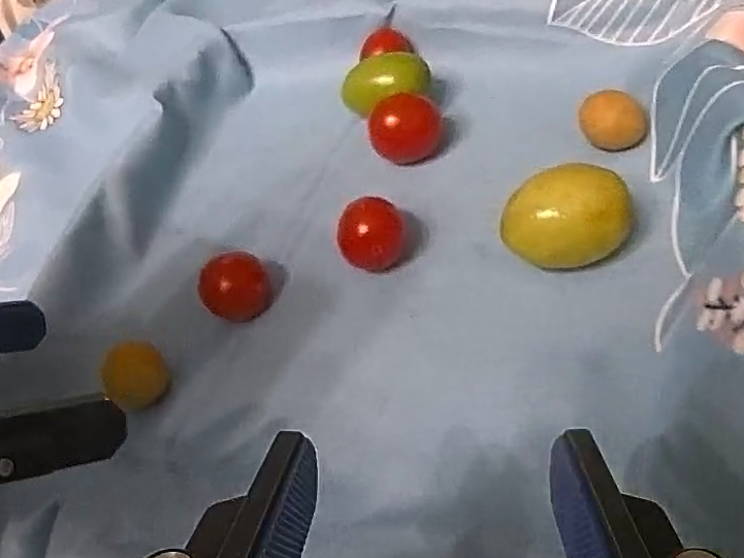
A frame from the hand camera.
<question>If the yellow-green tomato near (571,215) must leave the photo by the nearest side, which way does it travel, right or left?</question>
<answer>right</answer>
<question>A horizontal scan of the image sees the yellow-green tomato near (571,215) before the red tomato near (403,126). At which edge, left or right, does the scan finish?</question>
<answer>left</answer>
